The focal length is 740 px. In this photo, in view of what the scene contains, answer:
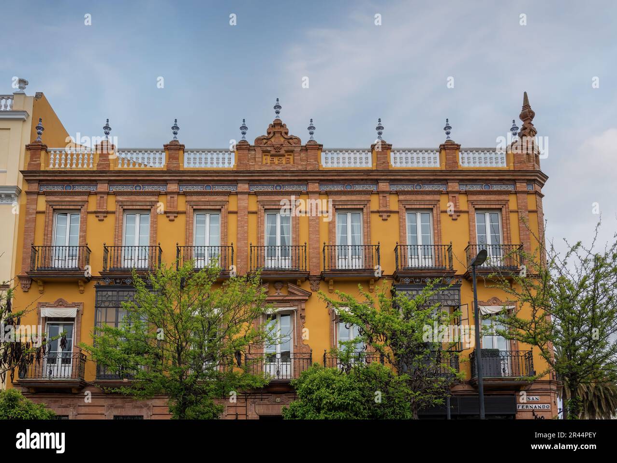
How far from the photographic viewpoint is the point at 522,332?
25899 millimetres

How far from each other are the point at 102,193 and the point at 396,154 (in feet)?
37.0

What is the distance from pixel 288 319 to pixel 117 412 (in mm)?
6720

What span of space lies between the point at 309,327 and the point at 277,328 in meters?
1.14

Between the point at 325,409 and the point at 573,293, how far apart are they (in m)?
7.56

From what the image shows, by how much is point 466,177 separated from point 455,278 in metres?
3.96

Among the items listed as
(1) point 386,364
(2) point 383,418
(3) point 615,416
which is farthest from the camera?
(3) point 615,416

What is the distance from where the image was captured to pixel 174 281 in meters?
23.2

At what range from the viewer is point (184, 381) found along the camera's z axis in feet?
70.7

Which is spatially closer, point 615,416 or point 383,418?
point 383,418

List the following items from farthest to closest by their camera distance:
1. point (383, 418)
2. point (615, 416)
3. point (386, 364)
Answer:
point (615, 416) → point (386, 364) → point (383, 418)

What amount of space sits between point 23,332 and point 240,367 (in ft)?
27.7

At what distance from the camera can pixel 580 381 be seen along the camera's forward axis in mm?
20305

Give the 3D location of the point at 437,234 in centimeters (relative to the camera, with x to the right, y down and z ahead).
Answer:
(480, 11, 2770)

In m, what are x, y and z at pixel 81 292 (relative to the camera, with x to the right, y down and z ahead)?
(-8.19, 2.22, 26.86)

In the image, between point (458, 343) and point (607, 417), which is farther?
point (607, 417)

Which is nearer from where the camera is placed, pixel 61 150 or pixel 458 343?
pixel 458 343

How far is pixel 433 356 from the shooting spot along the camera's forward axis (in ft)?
77.6

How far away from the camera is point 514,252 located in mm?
25163

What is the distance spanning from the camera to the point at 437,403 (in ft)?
76.1

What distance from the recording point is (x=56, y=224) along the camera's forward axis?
27844mm

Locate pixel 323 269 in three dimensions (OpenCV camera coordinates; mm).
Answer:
(534, 1382, 26908)

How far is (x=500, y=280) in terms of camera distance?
2637 cm
